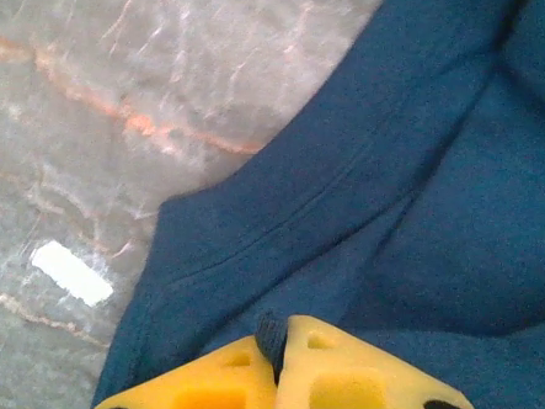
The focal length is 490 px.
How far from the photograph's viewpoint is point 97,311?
16.2cm

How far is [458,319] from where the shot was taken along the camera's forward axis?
0.544 ft

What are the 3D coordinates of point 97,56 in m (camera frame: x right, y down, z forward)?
(-0.056, -0.047, 0.151)

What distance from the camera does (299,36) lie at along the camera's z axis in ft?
0.506

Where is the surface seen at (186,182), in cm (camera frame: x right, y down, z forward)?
(-2.8, -0.7, 15.8)

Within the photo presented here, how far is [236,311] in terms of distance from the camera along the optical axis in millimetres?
161

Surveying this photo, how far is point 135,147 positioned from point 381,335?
102mm

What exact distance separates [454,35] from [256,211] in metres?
0.086

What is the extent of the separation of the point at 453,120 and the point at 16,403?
0.567 ft

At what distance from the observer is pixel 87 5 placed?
5.84 inches

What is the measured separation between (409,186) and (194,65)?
0.081 meters

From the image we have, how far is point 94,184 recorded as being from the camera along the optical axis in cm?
15.6

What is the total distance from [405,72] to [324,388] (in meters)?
0.113

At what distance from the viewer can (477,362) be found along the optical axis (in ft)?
0.532

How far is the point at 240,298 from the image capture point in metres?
0.161

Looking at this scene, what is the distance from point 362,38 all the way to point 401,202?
55mm

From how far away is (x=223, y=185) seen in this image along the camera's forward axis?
0.156 metres

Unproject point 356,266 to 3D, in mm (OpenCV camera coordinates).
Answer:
(28, 20, 161)
